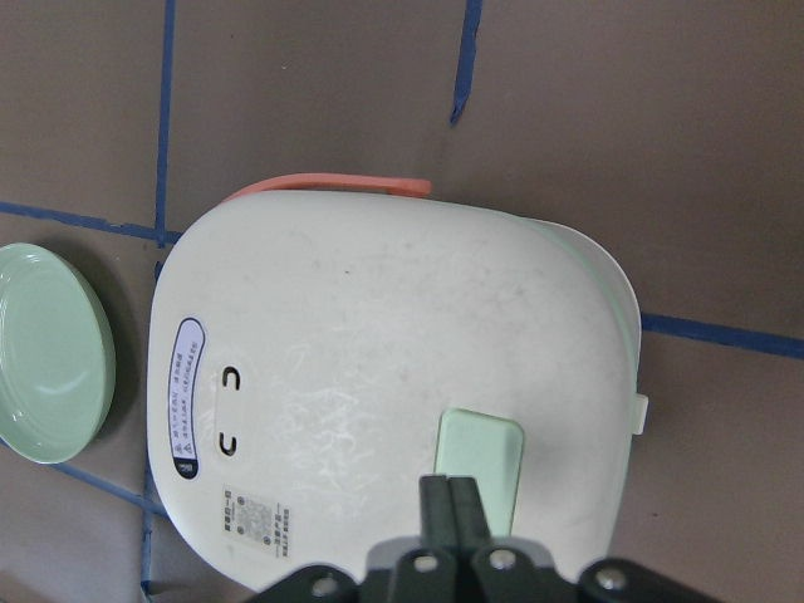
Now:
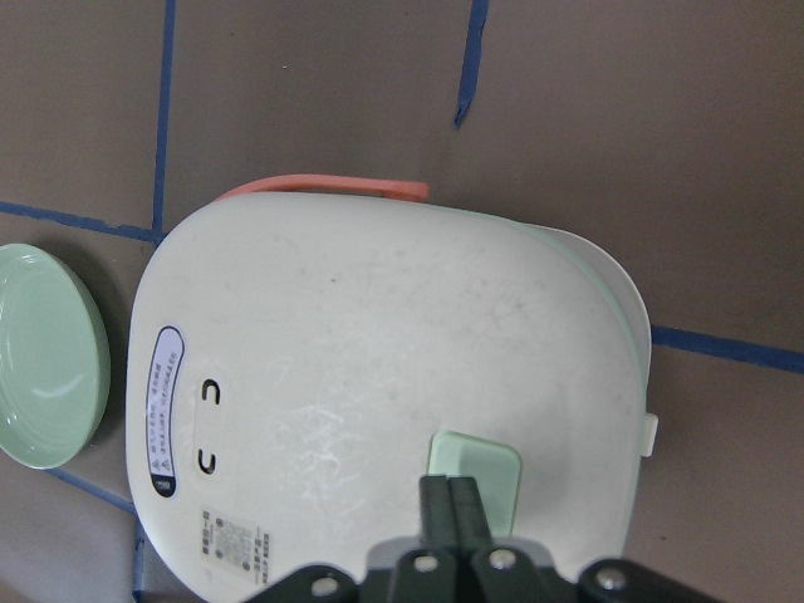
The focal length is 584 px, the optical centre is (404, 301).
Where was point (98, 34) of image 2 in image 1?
[98, 36]
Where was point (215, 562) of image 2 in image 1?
[237, 538]
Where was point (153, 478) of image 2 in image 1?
[176, 461]
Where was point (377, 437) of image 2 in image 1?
[390, 416]
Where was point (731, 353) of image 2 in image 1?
[717, 337]
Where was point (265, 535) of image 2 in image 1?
[285, 511]
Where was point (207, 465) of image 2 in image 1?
[228, 447]
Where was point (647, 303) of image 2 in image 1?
[637, 292]
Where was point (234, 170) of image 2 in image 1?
[235, 168]
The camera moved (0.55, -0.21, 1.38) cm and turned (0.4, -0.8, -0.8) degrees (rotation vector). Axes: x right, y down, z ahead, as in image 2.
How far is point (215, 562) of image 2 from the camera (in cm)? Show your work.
In image 1: (237, 538)
Lens distortion: small
Corrected for the turn = (237, 538) rotated by (-0.4, 0.8, 0.8) degrees = (242, 540)
Shift in x = 242 − 215 = 27 px
Pixels from centre = 242 − 404 = -162 px
Depth = (focal length × move right − pixels from centre × move ahead) / shift = (584 × 0.55 − (-162) × 1.38) / 27 = (321.2 − (-223.56)) / 27 = 544.76 / 27 = 20.2 cm
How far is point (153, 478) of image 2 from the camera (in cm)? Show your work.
In image 1: (176, 461)
Lens distortion: small
Corrected for the turn = (176, 461) rotated by (-0.4, 0.8, 0.8) degrees = (183, 461)
Shift in x = 183 − 153 = 30 px
Pixels from centre = 183 − 404 = -221 px
Depth = (focal length × move right − pixels from centre × move ahead) / shift = (584 × 0.55 − (-221) × 1.38) / 30 = (321.2 − (-304.98)) / 30 = 626.18 / 30 = 20.9 cm
